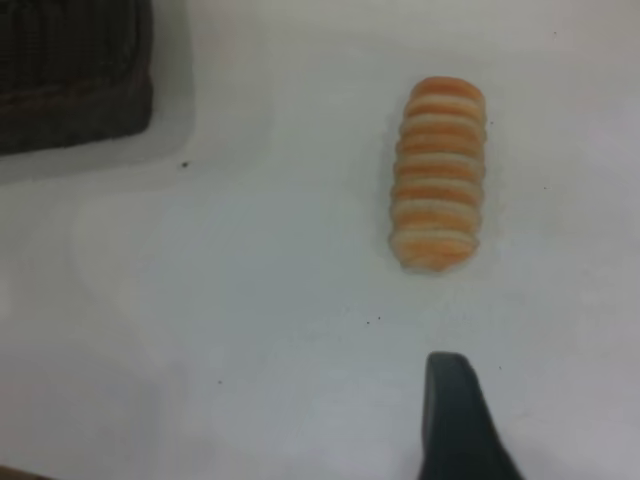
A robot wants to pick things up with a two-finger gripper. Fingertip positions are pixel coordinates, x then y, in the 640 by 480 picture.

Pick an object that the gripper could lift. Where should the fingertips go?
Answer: [[379, 175], [496, 182]]

